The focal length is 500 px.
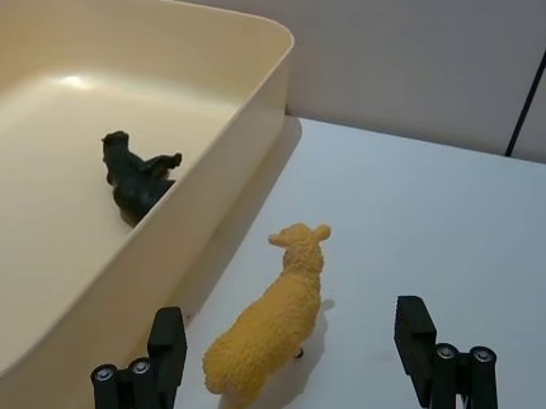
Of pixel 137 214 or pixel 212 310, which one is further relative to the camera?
pixel 137 214

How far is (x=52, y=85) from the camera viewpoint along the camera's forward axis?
0.444m

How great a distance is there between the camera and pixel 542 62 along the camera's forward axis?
1.111 ft

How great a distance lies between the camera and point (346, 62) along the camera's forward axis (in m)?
0.387

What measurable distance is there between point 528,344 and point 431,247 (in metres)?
0.081

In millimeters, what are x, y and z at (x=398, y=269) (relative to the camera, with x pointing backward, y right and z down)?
(-305, 77, 40)

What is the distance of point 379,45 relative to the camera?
369 millimetres

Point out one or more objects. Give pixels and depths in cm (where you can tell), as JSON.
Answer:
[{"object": "yellow woolly toy", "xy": [268, 332], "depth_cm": 21.1}, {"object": "box", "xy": [279, 47]}]

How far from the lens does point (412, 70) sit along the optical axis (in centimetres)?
37.3

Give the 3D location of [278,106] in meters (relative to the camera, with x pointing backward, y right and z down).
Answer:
(-0.351, 0.004, -0.069)

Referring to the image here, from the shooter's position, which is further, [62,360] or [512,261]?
[512,261]

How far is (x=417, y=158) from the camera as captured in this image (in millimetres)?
382

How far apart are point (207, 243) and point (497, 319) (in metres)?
0.177

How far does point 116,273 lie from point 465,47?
28.4 centimetres

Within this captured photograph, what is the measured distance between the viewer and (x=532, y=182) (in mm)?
362

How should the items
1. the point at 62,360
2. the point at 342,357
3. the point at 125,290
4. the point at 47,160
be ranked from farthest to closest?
the point at 47,160 > the point at 342,357 > the point at 125,290 > the point at 62,360

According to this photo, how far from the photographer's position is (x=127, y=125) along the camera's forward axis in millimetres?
411

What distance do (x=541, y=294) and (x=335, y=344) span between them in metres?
0.130
